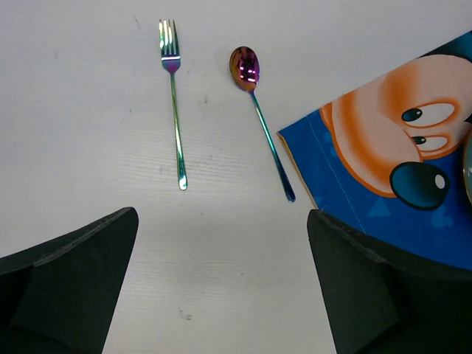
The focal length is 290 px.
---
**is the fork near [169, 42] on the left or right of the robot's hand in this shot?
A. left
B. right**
A. left

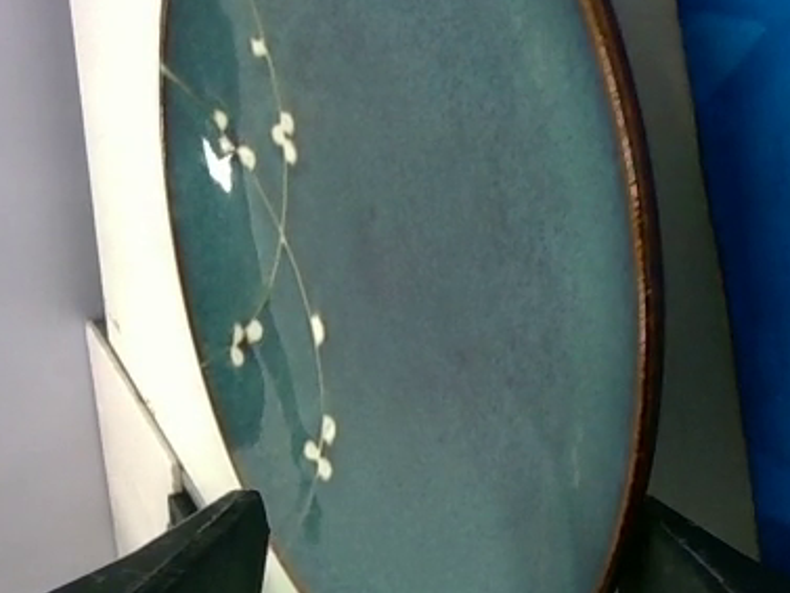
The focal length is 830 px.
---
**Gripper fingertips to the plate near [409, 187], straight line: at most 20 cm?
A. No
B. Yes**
B. Yes

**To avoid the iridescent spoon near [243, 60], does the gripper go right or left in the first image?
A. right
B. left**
B. left

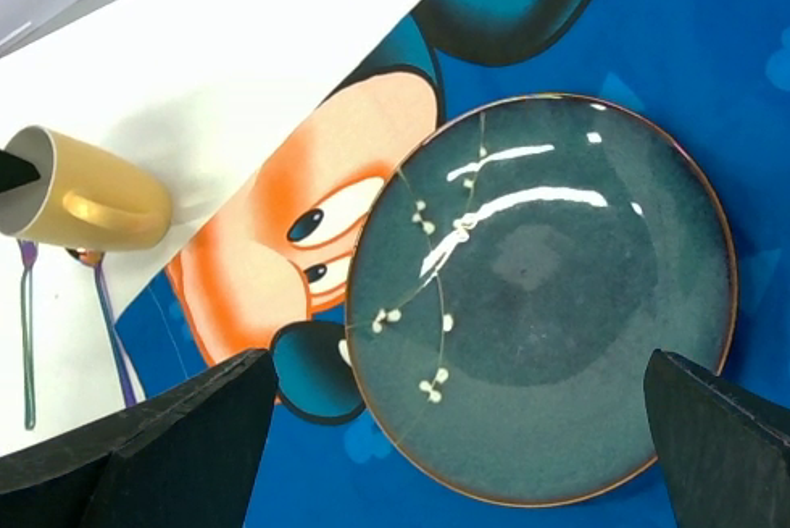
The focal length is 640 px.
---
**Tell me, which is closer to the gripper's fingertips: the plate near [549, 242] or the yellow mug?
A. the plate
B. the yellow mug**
A. the plate

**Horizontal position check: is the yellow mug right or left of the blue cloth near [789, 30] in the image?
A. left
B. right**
A. left

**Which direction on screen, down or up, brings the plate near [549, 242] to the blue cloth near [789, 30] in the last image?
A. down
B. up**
B. up

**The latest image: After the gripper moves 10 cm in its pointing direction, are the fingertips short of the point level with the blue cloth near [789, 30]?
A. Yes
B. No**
A. Yes

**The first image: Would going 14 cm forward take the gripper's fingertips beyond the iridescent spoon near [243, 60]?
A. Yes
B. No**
B. No

